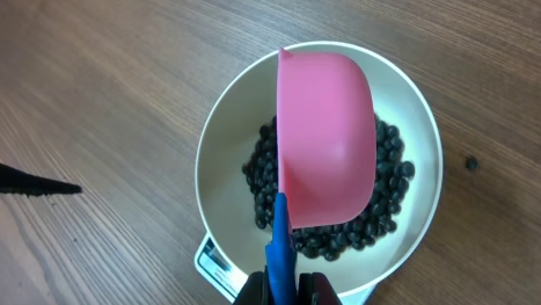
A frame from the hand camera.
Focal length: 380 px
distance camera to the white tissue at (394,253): Not in view
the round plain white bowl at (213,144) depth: 11 in
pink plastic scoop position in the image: (327,136)
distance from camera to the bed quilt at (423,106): Not in the image
